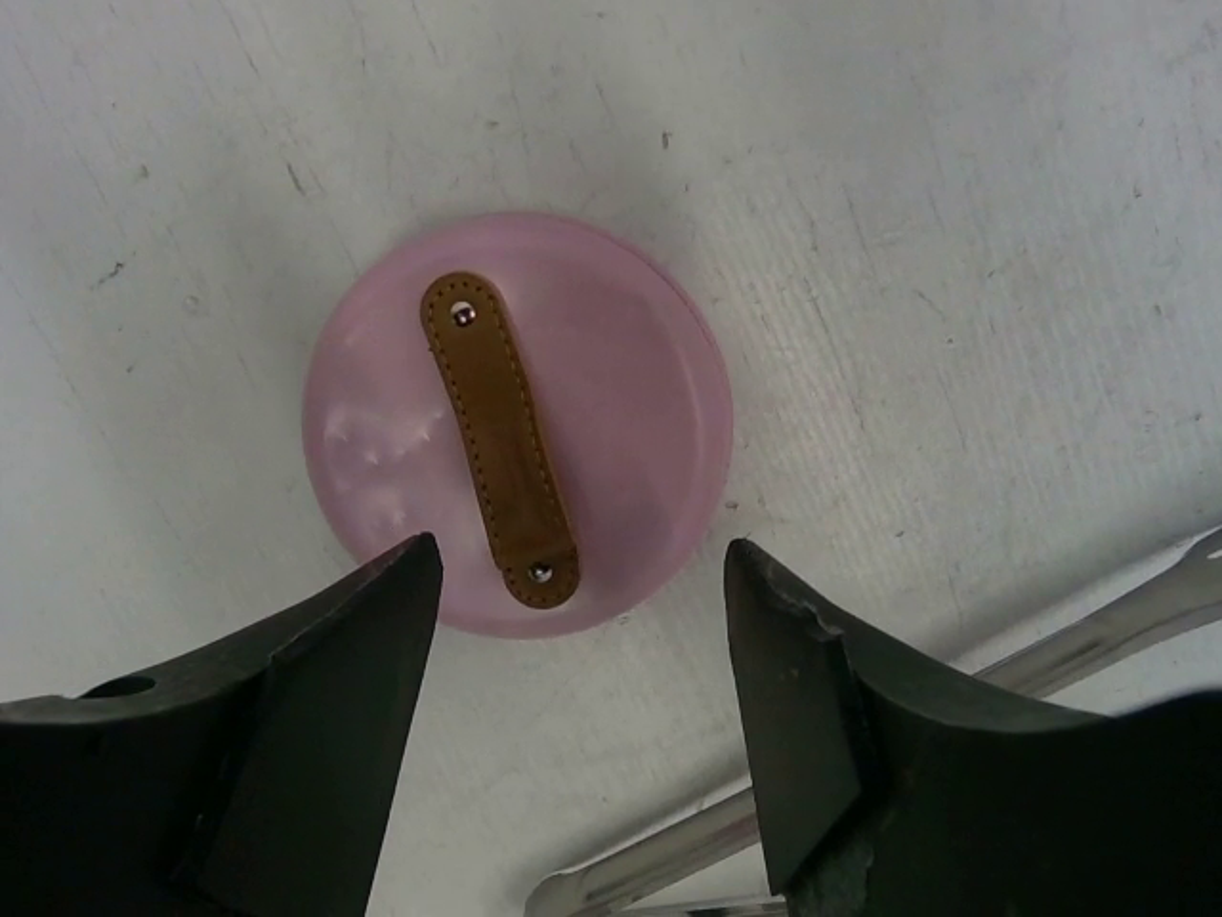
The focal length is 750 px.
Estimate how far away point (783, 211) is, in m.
0.18
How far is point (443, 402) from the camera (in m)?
0.18
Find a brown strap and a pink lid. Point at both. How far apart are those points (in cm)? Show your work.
Brown strap: at (464, 316), depth: about 17.0 cm
Pink lid: at (625, 371), depth: about 17.2 cm
Offset in the image plane: about 3.8 cm
Depth offset = 17.2 - 17.0 = 0.2 cm
Total distance = sqrt(offset in the image plane^2 + depth offset^2) = sqrt(3.8^2 + 0.2^2) = 3.8 cm
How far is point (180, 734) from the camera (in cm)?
6.1
